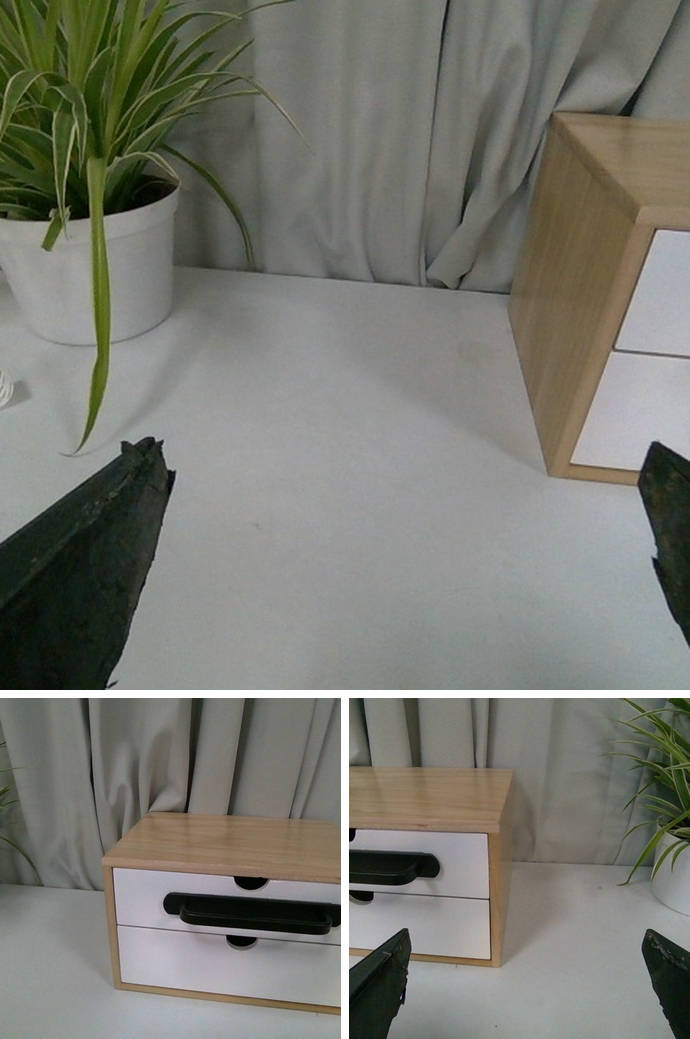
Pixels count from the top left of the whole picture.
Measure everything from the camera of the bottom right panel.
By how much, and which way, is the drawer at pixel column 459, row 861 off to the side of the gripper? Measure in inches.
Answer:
left 1.9
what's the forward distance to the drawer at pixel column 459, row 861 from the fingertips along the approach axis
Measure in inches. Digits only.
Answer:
7.3
